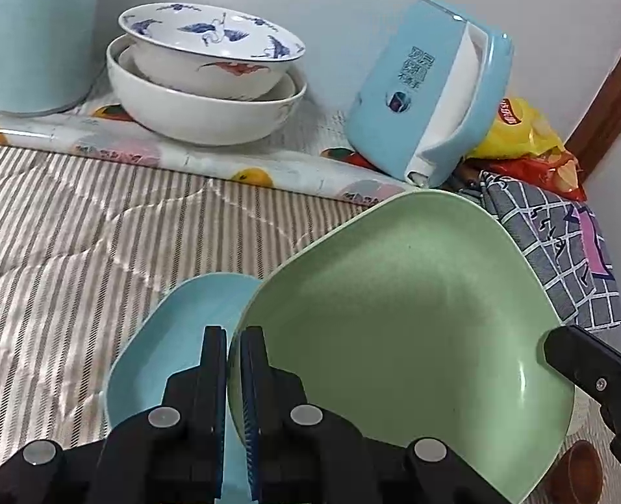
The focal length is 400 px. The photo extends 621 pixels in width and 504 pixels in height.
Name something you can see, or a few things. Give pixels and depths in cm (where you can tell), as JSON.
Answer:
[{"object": "teal thermos jug", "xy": [36, 0], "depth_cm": 23.0}, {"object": "blue-patterned bowl", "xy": [212, 49]}, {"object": "green squarish plate", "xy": [406, 357], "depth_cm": 16.4}, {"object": "larger white bowl", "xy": [202, 104], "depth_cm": 28.2}, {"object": "light blue plate", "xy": [173, 344], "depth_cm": 22.6}]

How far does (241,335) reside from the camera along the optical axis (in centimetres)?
11.3

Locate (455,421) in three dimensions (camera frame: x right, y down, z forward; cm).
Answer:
(6.8, 7.5, 16.1)

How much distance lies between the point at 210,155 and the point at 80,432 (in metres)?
0.248

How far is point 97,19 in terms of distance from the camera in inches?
14.23

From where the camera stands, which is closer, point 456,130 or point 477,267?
point 477,267

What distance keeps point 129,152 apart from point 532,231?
406 mm

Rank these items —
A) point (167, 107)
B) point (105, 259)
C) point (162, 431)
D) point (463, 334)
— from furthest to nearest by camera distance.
point (167, 107)
point (105, 259)
point (463, 334)
point (162, 431)

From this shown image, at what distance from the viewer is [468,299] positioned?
0.178m

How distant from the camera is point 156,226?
29.0cm

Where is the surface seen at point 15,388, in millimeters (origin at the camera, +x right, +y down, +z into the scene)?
(-168, 85, 178)

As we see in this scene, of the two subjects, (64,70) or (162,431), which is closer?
(162,431)

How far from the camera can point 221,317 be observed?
0.247m

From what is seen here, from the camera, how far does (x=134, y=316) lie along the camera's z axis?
240 millimetres

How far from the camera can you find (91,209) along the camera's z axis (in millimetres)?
277

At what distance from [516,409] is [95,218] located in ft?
0.994

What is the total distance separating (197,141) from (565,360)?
31.0 cm

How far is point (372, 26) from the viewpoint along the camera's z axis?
0.445 meters
